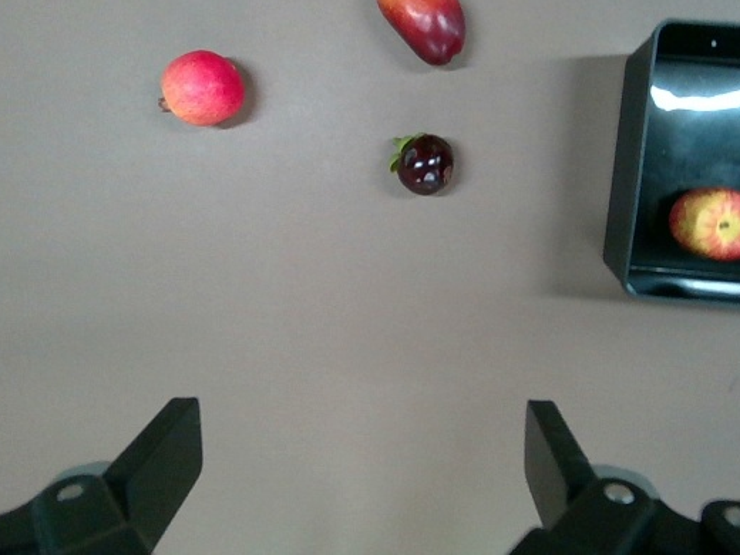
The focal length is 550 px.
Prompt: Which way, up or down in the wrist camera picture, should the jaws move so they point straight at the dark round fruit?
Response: Up

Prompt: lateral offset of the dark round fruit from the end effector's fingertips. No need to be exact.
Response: 4cm to the right

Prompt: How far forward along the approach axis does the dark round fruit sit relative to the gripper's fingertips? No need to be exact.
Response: Approx. 39cm

